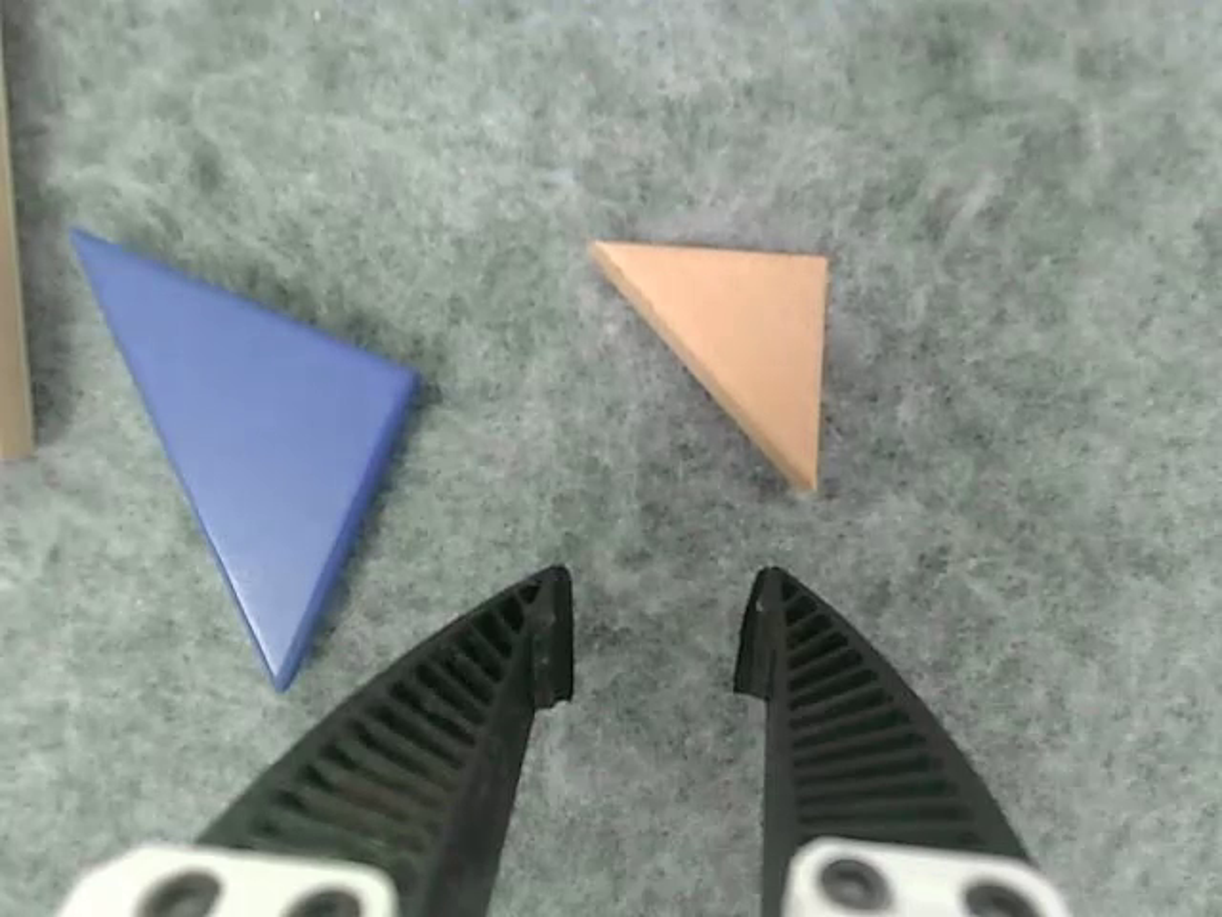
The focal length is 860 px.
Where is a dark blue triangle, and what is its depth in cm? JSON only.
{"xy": [260, 419], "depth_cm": 11.4}
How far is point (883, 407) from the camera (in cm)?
13.5
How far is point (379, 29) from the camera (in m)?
0.124
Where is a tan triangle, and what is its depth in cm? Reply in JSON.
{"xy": [736, 342], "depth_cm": 12.2}
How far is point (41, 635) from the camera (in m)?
0.121
